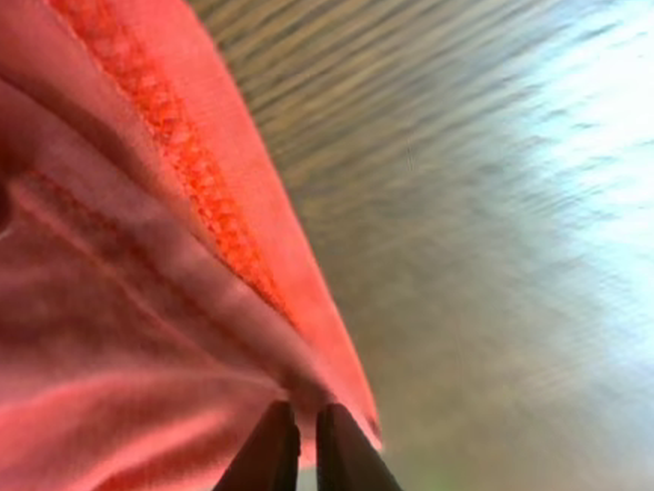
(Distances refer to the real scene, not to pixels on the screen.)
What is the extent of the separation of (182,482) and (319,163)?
0.275 ft

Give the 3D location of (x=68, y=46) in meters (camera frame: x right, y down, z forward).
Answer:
(-0.037, -0.029, 0.068)

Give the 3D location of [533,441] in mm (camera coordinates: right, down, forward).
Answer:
(54, 52, 131)

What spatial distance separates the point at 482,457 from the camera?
0.436 feet

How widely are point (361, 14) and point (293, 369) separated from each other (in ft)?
0.218

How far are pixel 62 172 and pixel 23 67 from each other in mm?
16

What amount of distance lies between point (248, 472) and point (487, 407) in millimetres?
76

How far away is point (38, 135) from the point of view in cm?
7.3

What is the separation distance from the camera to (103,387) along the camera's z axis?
0.100 m

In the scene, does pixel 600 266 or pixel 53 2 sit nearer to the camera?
pixel 53 2

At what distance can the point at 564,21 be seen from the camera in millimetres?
71

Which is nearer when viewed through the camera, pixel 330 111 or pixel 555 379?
pixel 330 111

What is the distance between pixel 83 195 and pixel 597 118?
0.276 ft

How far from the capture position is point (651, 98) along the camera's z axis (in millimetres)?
79

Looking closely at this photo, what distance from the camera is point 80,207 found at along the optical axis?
8.0cm

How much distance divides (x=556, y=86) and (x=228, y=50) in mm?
50

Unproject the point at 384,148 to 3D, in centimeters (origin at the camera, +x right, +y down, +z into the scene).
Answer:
(0.9, -1.6, 8.0)

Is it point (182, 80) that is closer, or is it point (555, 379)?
point (182, 80)

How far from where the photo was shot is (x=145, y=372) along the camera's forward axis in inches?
3.82

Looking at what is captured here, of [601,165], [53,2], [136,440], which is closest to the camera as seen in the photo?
[53,2]

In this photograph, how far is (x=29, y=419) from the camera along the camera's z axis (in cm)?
10.5

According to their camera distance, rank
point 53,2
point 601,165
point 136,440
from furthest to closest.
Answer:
point 136,440, point 601,165, point 53,2

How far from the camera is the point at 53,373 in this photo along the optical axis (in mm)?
94
